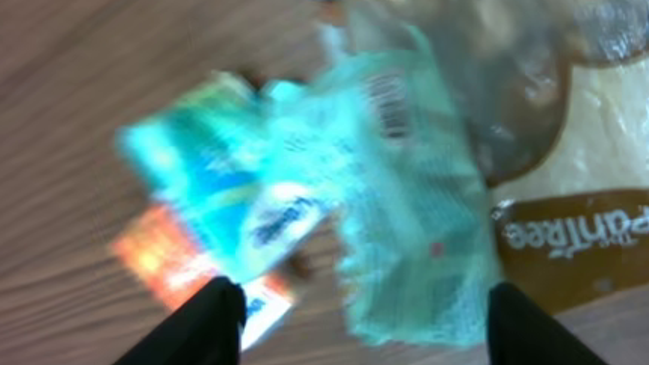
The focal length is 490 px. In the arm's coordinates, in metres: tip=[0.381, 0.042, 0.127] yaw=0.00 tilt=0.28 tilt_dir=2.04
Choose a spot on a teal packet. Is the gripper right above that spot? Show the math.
Teal packet: at (369, 138)
Going straight down, the gripper lands at: (406, 179)
Gap right in the image: about -0.014 m
Gap up in the image: about 0.014 m
Image right, in the arm's axes = (cos(yaw), sin(yaw)) = (cos(0.00), sin(0.00)) = (1.000, 0.000)
Image up, in the arm's axes = (-sin(yaw), cos(yaw)) = (0.000, 1.000)
Move = gap right * image right + gap up * image up = -0.014 * (1.000, 0.000) + 0.014 * (0.000, 1.000) = (-0.014, 0.014) m
Goal = tip + move = (0.381, 0.042) + (-0.014, 0.014) = (0.367, 0.056) m
Distance to move = sqrt((-0.014)^2 + 0.014^2) = 0.01980 m
Lined up (within 0.02 m)? 0.01980 < 0.02, so yes
